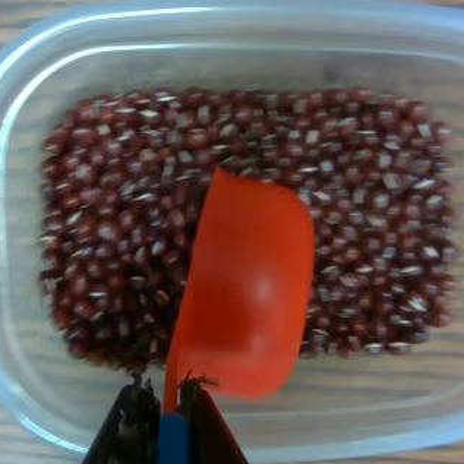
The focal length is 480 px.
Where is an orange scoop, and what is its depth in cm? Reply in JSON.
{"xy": [243, 311], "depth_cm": 12.3}
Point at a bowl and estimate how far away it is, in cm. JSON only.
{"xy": [239, 37], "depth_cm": 18.1}
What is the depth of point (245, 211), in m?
0.13
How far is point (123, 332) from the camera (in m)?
0.15
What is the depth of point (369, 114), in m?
0.15
